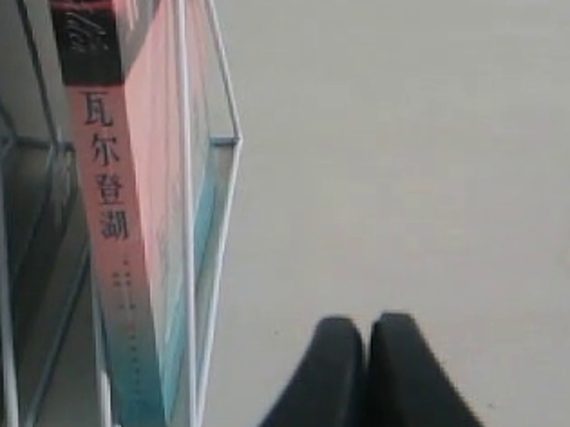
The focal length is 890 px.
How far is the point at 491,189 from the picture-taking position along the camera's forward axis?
439 mm

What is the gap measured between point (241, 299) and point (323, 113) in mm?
149

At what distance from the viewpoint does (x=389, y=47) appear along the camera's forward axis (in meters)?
0.555

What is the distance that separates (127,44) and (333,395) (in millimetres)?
170

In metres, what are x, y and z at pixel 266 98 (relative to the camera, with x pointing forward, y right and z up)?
(0.518, -0.011, 0.067)

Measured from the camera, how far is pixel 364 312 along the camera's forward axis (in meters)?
0.382

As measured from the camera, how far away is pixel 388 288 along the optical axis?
1.287 ft

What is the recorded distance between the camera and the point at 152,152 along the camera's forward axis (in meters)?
0.285

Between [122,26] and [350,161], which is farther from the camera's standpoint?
[350,161]

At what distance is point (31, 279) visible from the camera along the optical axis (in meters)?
0.408

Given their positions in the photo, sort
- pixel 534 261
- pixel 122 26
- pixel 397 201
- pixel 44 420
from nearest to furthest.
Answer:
pixel 122 26
pixel 44 420
pixel 534 261
pixel 397 201

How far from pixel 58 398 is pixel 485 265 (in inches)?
7.32

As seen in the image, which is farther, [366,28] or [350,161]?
[366,28]

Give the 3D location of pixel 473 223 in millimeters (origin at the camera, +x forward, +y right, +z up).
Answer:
(420, 89, -5)

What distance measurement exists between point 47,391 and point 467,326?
168 mm

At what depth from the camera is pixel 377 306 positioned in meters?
0.384

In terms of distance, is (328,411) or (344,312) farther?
(344,312)

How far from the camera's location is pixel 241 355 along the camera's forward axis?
36.9 cm

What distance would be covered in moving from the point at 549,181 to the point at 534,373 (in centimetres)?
12.5

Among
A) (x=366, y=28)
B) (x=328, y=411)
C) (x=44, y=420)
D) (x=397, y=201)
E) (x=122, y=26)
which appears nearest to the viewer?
(x=328, y=411)

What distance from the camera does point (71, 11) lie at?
0.230 metres

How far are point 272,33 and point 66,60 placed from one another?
1.157 feet

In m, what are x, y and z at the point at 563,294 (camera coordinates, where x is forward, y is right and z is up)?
(0.380, 0.120, -0.035)
